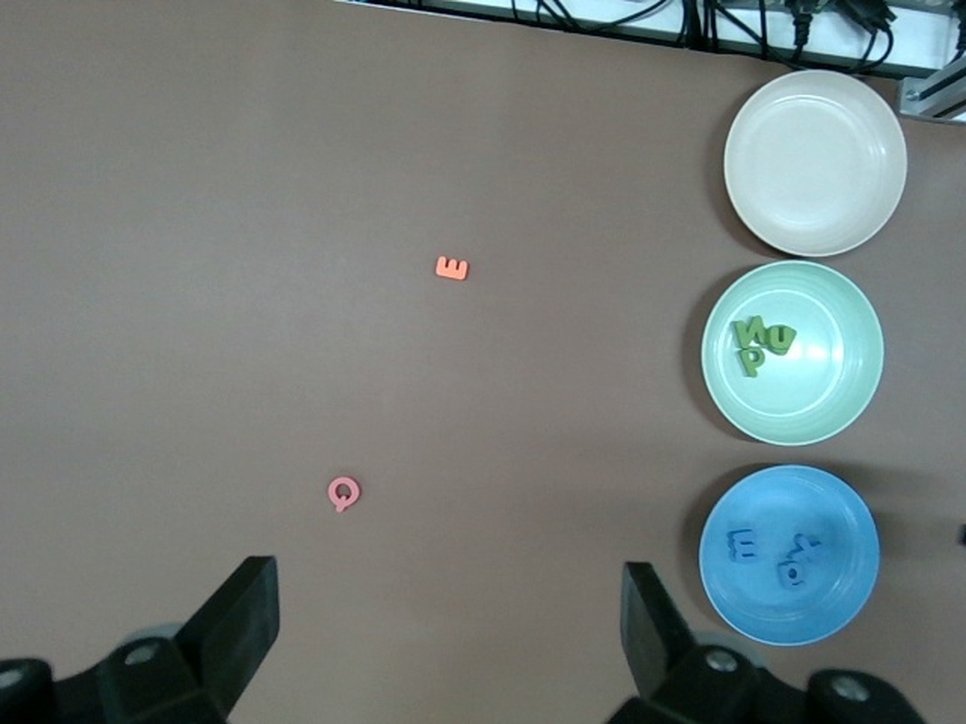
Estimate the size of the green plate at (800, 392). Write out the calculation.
Actual size ~ 19.7 cm
Opposite edges: (793, 261), (793, 444)
Apparent size = 444 - 261 = 183 px
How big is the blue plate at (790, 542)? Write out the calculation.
Actual size ~ 19.7 cm
Opposite edges: (725, 619), (853, 491)
Apparent size = sqrt((853 - 725)**2 + (619 - 491)**2) = 181 px
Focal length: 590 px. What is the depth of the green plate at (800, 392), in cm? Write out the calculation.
Distance from the camera = focal length * actual size / apparent size = 590 * 19.7 / 183 = 63.5 cm
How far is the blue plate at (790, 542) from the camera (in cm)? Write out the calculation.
Distance from the camera = focal length * actual size / apparent size = 590 * 19.7 / 181 = 64.2 cm
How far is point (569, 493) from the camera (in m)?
0.648
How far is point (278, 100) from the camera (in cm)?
63.1
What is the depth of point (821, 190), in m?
0.642
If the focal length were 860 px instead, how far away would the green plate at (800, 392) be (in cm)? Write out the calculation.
Distance from the camera = focal length * actual size / apparent size = 860 * 19.7 / 183 = 92.6 cm
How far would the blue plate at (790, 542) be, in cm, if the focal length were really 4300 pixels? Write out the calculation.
Distance from the camera = focal length * actual size / apparent size = 4300 * 19.7 / 181 = 468.0 cm
